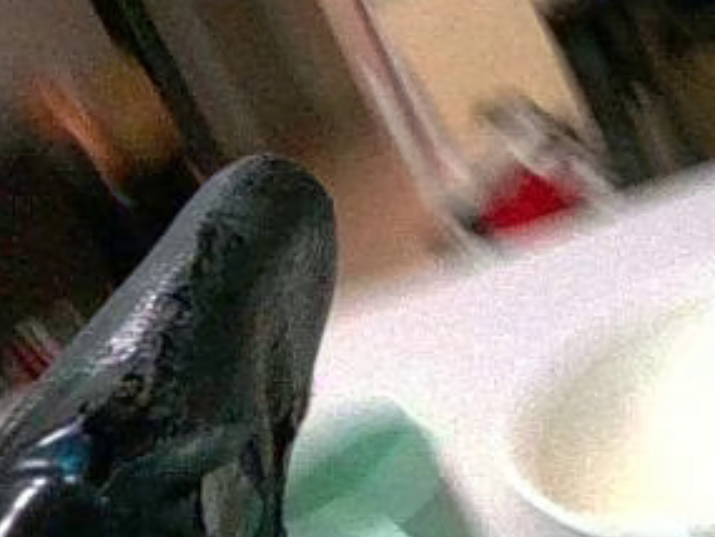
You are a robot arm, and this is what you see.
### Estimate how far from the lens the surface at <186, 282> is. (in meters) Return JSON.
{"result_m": 0.074}

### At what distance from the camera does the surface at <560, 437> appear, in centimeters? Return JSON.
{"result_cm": 41.2}

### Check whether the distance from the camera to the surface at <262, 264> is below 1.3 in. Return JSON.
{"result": false}

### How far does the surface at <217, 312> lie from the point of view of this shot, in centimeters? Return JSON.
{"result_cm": 7.4}

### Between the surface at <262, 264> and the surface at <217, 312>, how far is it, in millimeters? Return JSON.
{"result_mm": 8}

